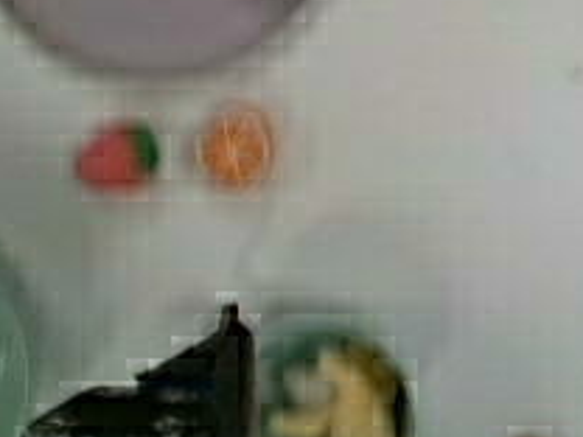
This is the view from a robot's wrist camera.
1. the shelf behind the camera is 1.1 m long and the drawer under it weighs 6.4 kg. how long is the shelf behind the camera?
1.1 m
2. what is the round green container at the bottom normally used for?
it's normally used for holding food or other small things.
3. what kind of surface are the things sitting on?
they're on a plain, pale white or light grey surface.
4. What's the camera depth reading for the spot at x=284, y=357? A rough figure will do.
57 centimeters.
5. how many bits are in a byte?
eight bits
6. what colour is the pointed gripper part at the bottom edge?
mostly black
